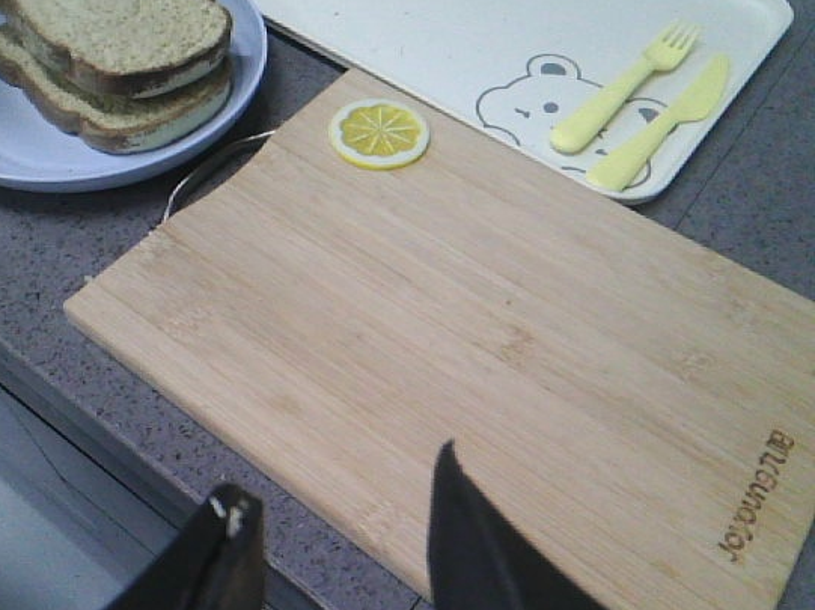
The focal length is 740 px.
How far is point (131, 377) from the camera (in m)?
0.357
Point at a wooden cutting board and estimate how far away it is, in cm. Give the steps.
Position in the image: (348, 318)
Opposite edges: (170, 219), (801, 541)
Size in pixels = √((801 - 170)² + (541 - 219)²) = 708 px
True size ≈ 32.6 cm
Depth = focal length × true size / size in pixels = 740 × 32.6 / 708 = 34.1 cm
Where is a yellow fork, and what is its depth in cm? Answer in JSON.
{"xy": [672, 45], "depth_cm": 50.0}
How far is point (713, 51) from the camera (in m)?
0.506
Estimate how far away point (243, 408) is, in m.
0.336
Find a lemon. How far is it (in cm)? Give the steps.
Position in the image: (374, 133)
Opposite edges: (329, 134), (428, 134)
Size in pixels = 428 - 329 = 99 px
True size ≈ 5.8 cm
Depth = focal length × true size / size in pixels = 740 × 5.8 / 99 = 43.4 cm
